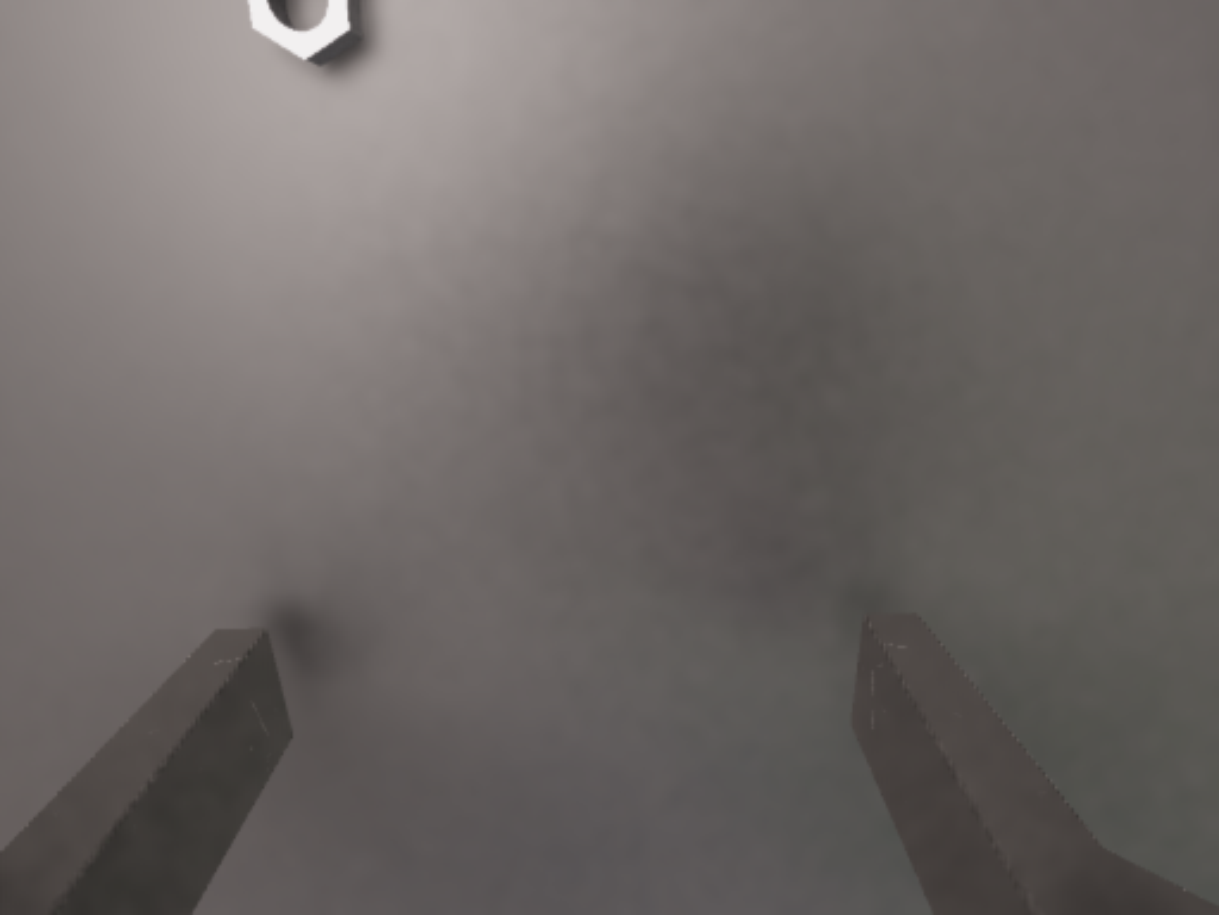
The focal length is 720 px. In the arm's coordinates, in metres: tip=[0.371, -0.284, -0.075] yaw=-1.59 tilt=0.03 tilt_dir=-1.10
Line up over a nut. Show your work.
Nut: at (310, 44)
Going straight down, the gripper lands at: (569, 630)
Error right in the picture ≈ -0.022 m
Error up in the picture ≈ 0.075 m
Picture right, in the arm's axes = (cos(yaw), sin(yaw)) = (cos(-1.59), sin(-1.59)) = (-0.019, -1.000)
Picture up, in the arm's axes = (-sin(yaw), cos(yaw)) = (1.000, -0.019)
Move = error right × picture right + error up × picture up = -0.022 × (-0.019, -1.000) + 0.075 × (1.000, -0.019) = (0.075, 0.021) m
Target = tip + move = (0.371, -0.284) + (0.075, 0.021) = (0.446, -0.263) m
Distance to move = √(0.075² + 0.021²) = 0.078 m
Already lined up (within 0.02 m)? 0.078 ≥ 0.02, so no
